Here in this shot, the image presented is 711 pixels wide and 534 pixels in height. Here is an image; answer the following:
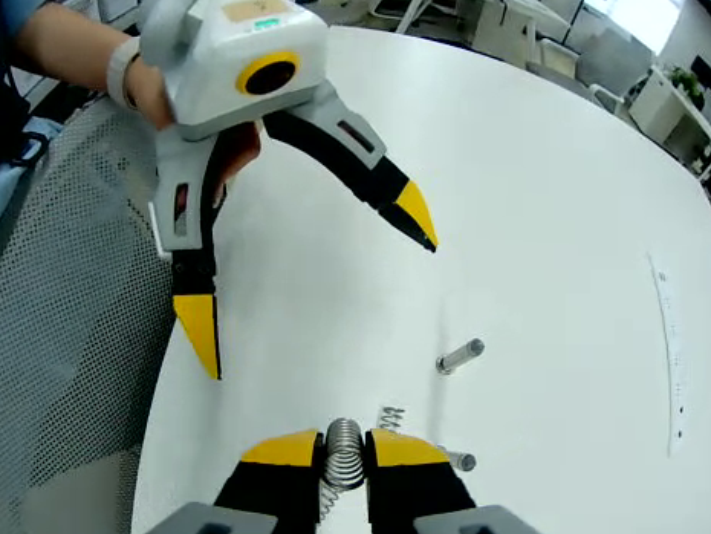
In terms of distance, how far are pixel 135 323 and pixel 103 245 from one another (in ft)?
0.255

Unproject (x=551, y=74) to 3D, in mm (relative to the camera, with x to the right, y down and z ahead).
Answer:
(1134, -1124, 1364)

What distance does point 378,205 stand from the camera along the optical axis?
19.9 centimetres

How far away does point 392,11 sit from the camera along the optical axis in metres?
1.705

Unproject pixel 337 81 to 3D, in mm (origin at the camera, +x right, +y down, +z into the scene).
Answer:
(-25, -277, 425)

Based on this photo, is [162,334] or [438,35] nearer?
[162,334]

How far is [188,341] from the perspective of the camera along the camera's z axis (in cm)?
23.5

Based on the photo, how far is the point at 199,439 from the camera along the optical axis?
19.9cm

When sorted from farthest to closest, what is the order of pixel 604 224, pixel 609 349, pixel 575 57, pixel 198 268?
pixel 575 57, pixel 604 224, pixel 609 349, pixel 198 268

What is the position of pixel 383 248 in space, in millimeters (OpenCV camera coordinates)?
(25, -17, 293)

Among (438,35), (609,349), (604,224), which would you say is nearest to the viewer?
(609,349)

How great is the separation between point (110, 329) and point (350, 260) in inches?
8.94

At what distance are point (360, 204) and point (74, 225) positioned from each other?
26.6 cm

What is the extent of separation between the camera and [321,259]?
0.282 meters

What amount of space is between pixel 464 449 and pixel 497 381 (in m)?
0.064

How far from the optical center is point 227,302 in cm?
25.5

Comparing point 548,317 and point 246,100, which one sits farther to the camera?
point 548,317

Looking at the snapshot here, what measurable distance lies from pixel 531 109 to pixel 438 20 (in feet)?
8.956

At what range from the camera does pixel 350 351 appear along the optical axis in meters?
0.246

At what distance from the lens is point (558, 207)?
350mm

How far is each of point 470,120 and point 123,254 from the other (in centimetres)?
46.1

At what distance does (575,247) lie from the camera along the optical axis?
32.3 cm

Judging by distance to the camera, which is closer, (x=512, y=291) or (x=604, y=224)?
(x=512, y=291)
